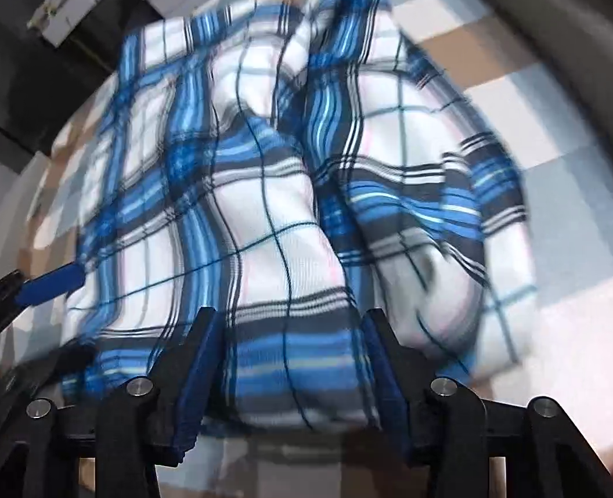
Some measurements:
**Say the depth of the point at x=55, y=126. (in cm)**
The camera is 181 cm from the point at x=55, y=126.

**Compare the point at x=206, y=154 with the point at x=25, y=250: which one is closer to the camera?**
I'd say the point at x=206, y=154.

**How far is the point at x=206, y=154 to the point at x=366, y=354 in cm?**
Somewhere around 11 cm.

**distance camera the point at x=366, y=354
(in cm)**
It's roughly 10 cm from the lens.

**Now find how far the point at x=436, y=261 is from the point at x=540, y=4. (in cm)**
Somewhere around 15 cm.

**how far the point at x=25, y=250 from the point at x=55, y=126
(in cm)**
roughly 208 cm

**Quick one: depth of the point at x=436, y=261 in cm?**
Maybe 11 cm.

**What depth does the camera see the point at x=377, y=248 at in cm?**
12 cm, roughly.

